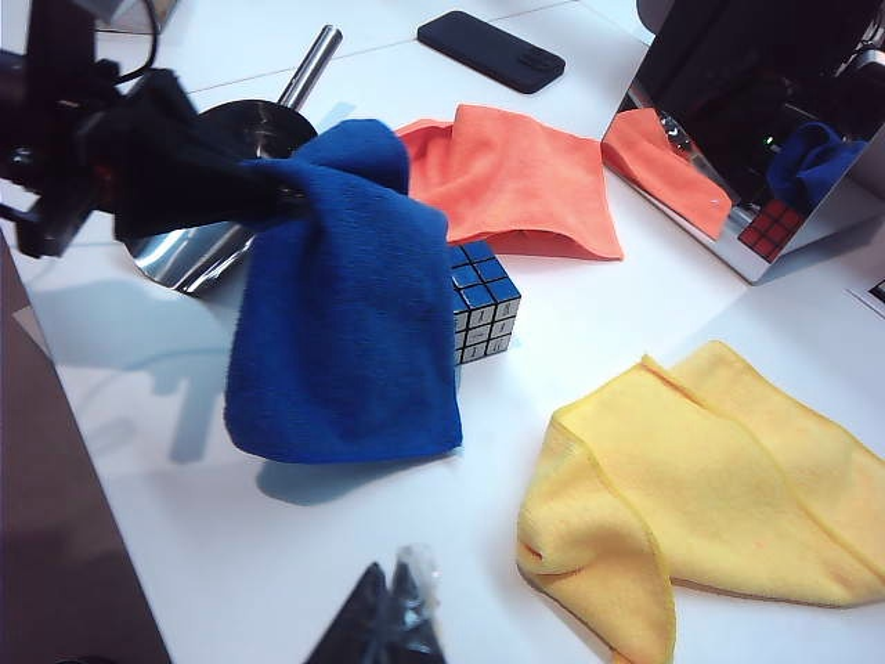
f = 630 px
Is the blue rag seen at <342, 370> sitting left or right of the fingertips? Answer: left
Fingertips to the yellow cloth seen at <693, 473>, what's the distance (mm)? Answer: about 314 mm
How far is the blue rag seen at <342, 370> beyond where the jaws currently end, along the gripper axis (mm)? Answer: about 202 mm
Say whether the arm needs to shift left or right to align with the cube. Answer: right
Along the line the hand is pointing, how far ahead of the fingertips does the cube lie (mm)? Answer: about 291 mm
